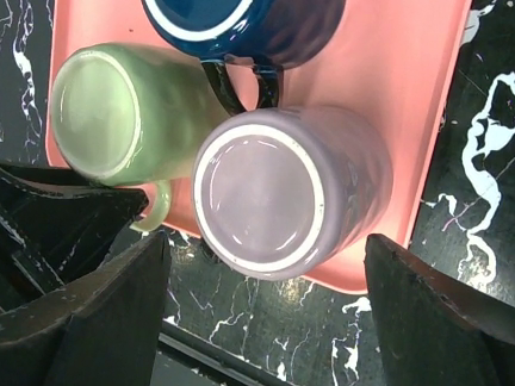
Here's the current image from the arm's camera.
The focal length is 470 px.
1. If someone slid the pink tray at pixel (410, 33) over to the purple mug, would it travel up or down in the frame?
Down.
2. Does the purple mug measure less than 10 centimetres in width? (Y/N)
Y.
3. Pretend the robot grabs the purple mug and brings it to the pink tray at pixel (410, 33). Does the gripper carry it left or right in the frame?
Right.
